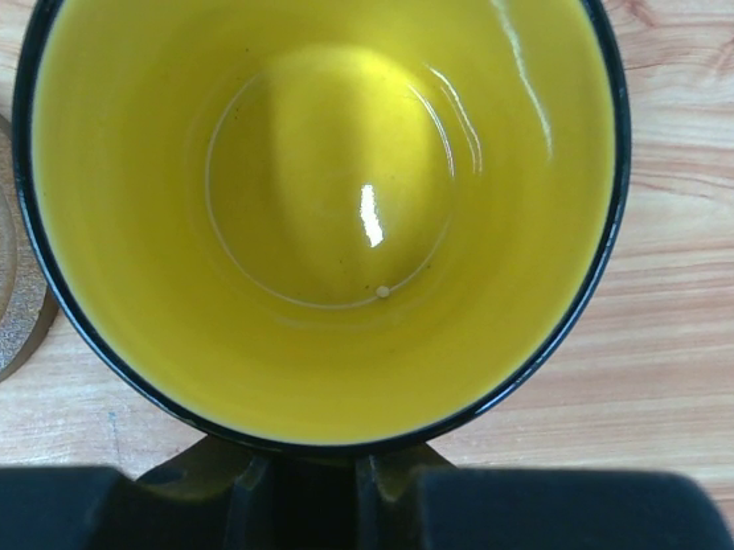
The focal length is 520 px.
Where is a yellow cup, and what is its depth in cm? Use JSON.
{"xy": [322, 218], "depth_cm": 14.4}
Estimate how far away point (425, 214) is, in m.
0.14
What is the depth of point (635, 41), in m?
0.17
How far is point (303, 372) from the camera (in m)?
0.10
